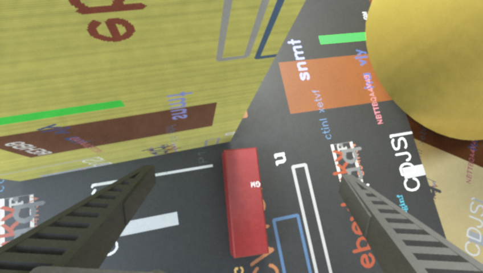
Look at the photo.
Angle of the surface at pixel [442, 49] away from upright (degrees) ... 5
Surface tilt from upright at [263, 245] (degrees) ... 90
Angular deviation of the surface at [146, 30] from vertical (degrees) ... 0
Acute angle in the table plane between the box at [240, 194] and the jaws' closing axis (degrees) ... 81
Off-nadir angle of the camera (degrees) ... 16
